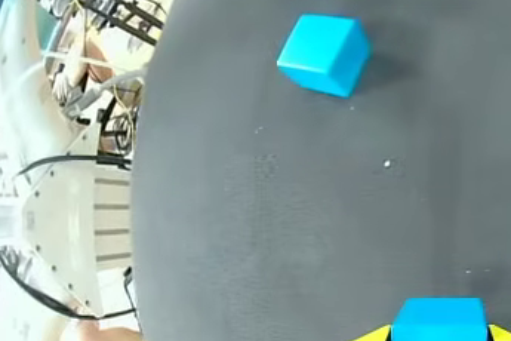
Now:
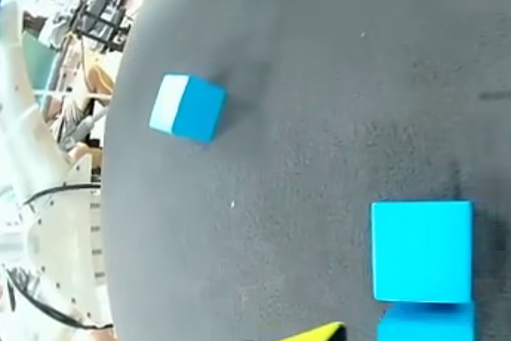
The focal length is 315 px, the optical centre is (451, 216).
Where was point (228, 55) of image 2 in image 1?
[366, 10]
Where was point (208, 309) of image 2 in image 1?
[324, 281]
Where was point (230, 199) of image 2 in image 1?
[382, 154]
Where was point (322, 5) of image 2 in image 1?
out of view
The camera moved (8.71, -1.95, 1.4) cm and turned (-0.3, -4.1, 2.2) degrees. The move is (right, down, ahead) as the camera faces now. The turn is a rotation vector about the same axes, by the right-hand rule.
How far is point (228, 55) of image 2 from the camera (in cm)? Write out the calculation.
Match in image 1: (366, 10)
Lens distortion: too large to triangulate
Depth by eye: about 12.8 cm
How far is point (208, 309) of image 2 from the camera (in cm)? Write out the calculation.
Match in image 1: (324, 281)
Lens distortion: too large to triangulate
Depth by eye: about 13.2 cm
